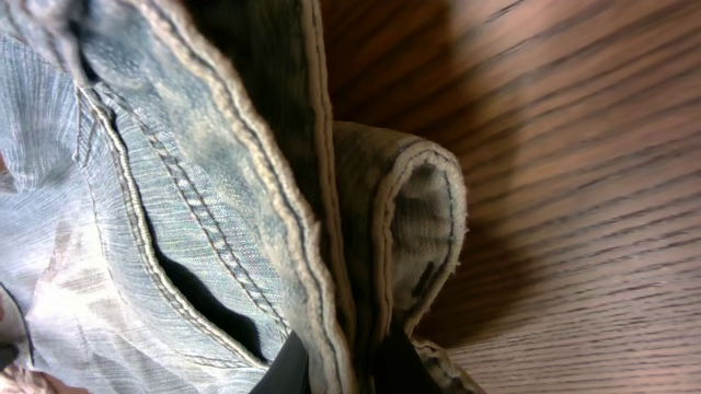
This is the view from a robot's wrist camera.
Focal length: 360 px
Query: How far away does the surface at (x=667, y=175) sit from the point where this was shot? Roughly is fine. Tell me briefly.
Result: Estimated at 9 centimeters.
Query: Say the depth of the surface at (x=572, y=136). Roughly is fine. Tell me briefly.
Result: 10 centimeters or so.
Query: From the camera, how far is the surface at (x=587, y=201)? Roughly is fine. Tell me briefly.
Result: Depth: 11 centimeters.
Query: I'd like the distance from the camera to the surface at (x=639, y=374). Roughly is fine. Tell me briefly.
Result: Depth: 12 centimeters.
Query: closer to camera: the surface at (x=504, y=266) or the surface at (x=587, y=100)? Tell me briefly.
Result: Closer: the surface at (x=587, y=100)
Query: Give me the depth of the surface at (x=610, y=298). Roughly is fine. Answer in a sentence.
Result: The depth is 11 centimeters.
